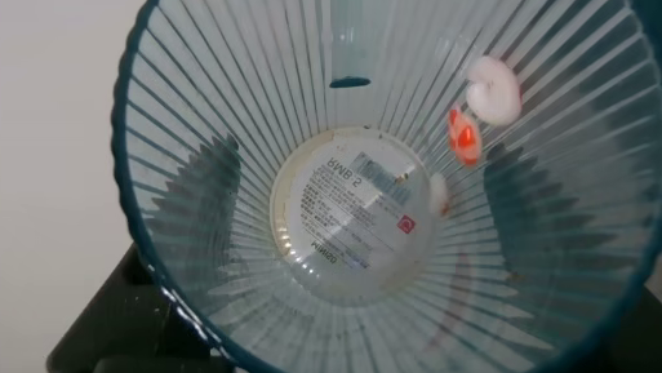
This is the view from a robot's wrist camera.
Input: What depth does the camera see pixel <85, 41> at? Say it as you would aloud.
Output: thirteen inches
Input: From this vantage point, how far off is pixel <89, 4>? Say it as you would aloud.
Output: thirteen inches
Input: camera to pixel <74, 32> distance pls
Say it as you would aloud.
Output: thirteen inches
Input: Looking at this photo, what's the depth of pixel <49, 26>? Say it as you would aloud.
Output: thirteen inches
Input: Any idea how far pixel <89, 4> is from pixel <30, 136>? Say it as you would aloud.
Output: five inches
Input: what is distance between pixel <74, 32> and pixel <49, 26>
Say it as you would aloud.
Output: one inch
